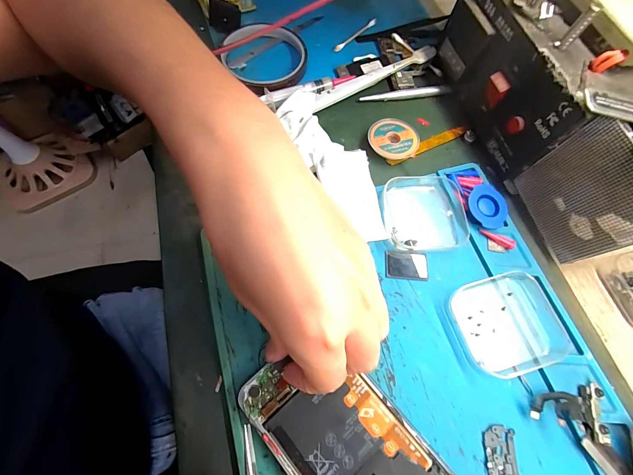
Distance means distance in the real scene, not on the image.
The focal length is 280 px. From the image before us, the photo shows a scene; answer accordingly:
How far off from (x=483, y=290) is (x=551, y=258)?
7.8 cm

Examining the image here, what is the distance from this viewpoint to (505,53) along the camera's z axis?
0.218 m

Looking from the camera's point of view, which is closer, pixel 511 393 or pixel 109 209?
pixel 511 393

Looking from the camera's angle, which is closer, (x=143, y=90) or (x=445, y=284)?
(x=143, y=90)

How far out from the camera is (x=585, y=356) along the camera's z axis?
0.197 meters

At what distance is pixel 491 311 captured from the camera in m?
0.207

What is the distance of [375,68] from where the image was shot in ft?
0.945

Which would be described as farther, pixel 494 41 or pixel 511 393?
pixel 494 41

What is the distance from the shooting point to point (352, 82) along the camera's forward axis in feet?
0.913

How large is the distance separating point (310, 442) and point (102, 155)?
4.140ft

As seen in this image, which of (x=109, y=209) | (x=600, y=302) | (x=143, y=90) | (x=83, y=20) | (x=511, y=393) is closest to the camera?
(x=143, y=90)

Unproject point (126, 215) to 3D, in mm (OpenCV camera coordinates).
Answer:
(-694, -78, 1032)

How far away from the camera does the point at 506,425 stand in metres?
0.182

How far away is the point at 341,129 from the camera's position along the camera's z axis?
27.3cm

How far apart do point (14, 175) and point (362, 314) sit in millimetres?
1385

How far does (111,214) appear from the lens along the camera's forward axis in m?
1.019

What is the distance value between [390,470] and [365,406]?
0.113 ft

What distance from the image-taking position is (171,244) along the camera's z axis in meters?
0.224

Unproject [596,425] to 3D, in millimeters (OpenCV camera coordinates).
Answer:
(179, 120, 180)

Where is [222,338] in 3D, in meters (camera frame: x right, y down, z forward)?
(-0.064, 0.069, 0.192)

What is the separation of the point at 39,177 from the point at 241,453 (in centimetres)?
128.4

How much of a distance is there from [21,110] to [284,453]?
1.454 m

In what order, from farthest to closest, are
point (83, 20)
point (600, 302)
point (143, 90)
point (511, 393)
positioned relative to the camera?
1. point (600, 302)
2. point (511, 393)
3. point (83, 20)
4. point (143, 90)
